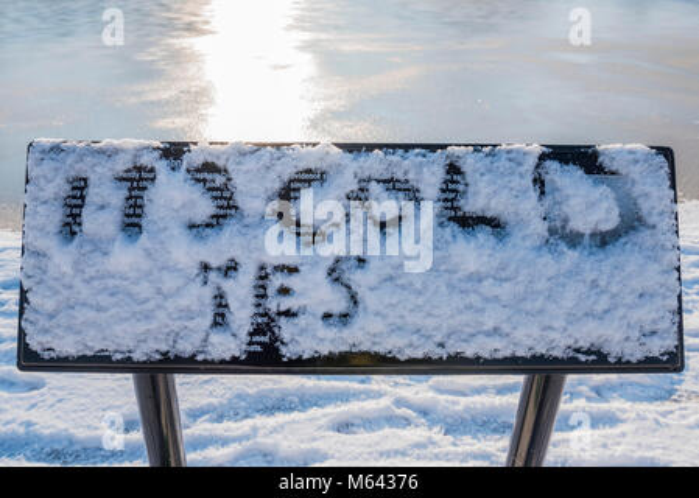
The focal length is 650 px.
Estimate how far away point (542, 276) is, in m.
0.880
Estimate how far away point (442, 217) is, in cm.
89.7
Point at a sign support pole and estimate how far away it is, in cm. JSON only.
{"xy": [161, 419], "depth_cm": 96.6}
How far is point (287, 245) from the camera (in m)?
0.882
